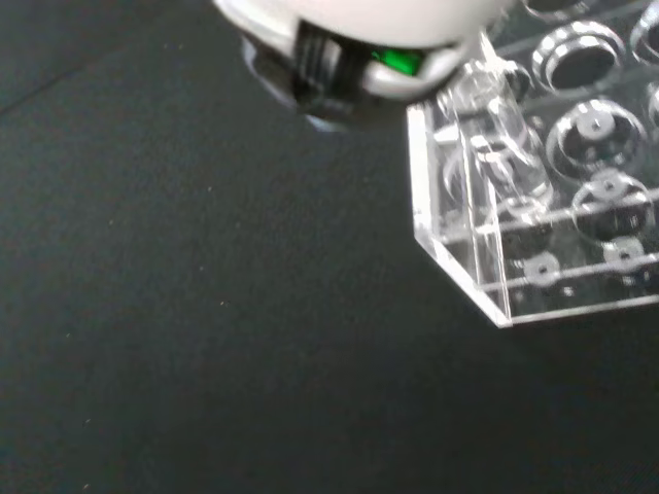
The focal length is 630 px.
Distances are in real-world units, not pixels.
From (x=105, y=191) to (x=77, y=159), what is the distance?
4.0 cm

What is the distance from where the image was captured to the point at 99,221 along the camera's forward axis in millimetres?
338

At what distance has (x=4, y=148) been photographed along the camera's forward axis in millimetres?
412

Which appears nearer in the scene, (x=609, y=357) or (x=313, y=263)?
(x=609, y=357)

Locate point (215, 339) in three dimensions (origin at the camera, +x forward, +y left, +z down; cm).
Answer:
(27.0, 5.0, 3.9)

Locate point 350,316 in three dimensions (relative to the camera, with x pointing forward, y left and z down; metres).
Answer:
(0.242, -0.007, 0.026)

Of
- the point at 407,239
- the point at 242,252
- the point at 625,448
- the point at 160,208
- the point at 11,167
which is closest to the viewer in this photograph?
the point at 625,448

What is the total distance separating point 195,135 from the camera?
325 millimetres

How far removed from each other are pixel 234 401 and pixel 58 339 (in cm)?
11.9

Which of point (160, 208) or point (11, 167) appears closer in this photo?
point (160, 208)

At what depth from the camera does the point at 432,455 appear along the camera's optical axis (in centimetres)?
20.8

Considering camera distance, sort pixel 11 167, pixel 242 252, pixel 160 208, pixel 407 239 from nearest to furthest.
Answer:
pixel 407 239 < pixel 242 252 < pixel 160 208 < pixel 11 167

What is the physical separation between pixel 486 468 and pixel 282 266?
4.53 inches

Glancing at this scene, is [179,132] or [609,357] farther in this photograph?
[179,132]

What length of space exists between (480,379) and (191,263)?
147 mm

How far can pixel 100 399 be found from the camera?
29.1 cm

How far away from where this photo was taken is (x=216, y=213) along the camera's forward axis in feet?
0.97

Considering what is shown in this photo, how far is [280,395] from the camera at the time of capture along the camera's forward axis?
0.803 ft

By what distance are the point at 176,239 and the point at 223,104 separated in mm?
75

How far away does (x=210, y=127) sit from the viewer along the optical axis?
32.2cm

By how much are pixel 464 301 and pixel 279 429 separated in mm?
85

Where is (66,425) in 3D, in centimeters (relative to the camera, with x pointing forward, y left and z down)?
(29.5, 12.4, 8.3)

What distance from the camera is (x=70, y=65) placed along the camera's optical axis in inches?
16.14
